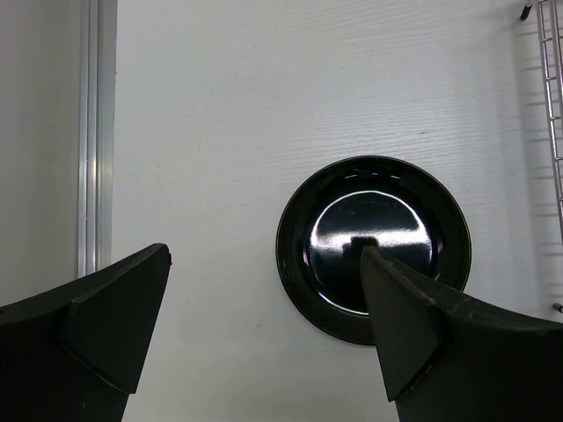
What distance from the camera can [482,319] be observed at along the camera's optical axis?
0.227 ft

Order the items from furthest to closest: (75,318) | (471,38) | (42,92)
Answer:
1. (42,92)
2. (471,38)
3. (75,318)

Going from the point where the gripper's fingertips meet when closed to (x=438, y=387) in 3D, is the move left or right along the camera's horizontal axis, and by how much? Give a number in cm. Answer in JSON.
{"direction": "right", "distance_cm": 4.2}

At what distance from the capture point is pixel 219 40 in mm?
346

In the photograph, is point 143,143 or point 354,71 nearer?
point 354,71

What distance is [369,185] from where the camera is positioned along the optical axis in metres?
0.288

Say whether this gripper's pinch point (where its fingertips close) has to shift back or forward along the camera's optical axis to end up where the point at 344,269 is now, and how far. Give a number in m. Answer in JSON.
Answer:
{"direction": "forward", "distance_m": 0.139}

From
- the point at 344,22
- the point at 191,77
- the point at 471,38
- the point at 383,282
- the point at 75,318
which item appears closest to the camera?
the point at 75,318

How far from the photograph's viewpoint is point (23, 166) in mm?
365

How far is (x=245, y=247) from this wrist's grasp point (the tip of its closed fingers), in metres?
0.169

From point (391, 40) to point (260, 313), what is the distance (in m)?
0.269

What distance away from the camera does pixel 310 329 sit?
0.296 meters

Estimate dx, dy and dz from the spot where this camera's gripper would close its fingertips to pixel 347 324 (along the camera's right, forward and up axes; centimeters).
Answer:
(6.4, 13.0, -7.3)

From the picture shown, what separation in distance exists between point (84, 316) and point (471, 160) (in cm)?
29.2

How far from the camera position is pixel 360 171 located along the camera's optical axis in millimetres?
286

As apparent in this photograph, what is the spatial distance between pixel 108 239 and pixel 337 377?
26.9cm

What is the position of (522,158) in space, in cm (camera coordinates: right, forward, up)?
(19.6, 27.1, 4.4)

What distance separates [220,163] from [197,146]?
31mm

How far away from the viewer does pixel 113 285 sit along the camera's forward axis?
0.335 feet

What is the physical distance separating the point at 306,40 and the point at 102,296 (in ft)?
1.001

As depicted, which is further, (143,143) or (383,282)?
(143,143)

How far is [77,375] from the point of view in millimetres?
84

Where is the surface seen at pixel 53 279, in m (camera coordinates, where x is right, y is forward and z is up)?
(-0.256, 0.395, -0.075)

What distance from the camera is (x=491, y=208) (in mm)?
272

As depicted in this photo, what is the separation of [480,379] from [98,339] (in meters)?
0.091

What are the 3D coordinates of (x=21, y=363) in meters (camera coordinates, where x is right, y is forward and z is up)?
(-0.049, 0.066, -0.029)

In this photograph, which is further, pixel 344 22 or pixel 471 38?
pixel 344 22
